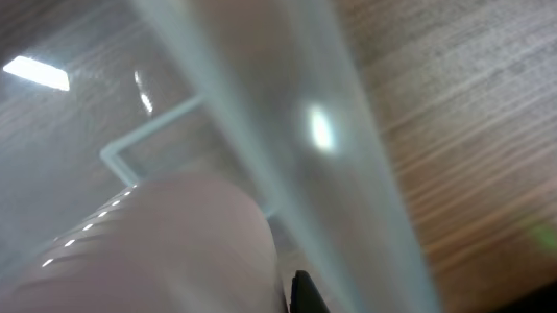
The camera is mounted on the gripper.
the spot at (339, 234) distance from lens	8in
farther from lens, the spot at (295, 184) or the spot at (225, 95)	the spot at (295, 184)
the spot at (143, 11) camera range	5in
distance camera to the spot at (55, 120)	6in
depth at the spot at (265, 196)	7in
